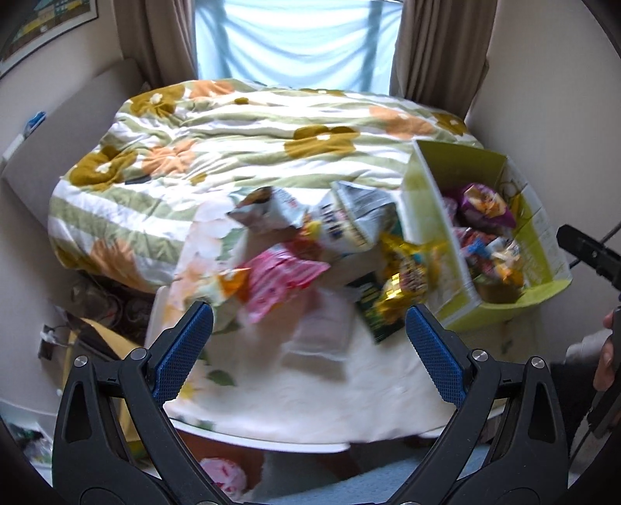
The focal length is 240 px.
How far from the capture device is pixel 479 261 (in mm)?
303

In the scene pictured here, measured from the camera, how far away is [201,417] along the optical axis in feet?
0.796

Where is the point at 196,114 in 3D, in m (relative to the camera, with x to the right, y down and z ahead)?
(-0.560, -0.612, 0.971)

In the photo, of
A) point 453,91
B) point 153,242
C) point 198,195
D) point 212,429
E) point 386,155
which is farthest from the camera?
point 453,91

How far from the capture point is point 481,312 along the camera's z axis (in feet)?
0.748

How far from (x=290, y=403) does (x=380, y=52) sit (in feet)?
5.175

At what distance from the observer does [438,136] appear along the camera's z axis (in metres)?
0.943

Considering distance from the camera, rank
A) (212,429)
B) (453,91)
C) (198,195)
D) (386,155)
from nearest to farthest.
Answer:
(212,429), (198,195), (386,155), (453,91)

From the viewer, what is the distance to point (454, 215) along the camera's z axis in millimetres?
405

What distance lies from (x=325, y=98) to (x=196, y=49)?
893mm

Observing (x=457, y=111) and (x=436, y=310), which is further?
(x=457, y=111)

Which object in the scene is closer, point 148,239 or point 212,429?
point 212,429

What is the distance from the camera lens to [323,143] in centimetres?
85.2

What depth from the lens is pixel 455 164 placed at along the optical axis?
1.366 ft

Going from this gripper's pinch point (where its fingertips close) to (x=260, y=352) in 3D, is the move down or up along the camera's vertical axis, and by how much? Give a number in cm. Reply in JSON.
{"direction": "down", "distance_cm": 12.7}

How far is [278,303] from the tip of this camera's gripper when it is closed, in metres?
0.179

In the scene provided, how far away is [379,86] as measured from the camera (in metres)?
1.235

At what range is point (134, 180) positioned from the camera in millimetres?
753

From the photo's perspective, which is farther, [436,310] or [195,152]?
[195,152]

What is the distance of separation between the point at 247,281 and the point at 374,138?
84.1 cm

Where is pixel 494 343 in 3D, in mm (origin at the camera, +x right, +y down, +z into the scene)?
(330, 188, 305)

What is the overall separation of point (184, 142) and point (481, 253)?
1124 mm

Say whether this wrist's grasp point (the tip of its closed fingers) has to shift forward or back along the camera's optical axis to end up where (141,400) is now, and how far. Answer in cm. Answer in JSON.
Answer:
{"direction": "back", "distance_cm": 8.6}

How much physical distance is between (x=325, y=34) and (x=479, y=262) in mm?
1381

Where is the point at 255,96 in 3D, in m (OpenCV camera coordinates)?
(-0.279, -0.720, 1.041)

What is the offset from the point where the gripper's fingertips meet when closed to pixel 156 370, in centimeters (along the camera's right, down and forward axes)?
(-5.3, 1.1, -7.0)

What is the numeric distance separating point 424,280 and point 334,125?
808 millimetres
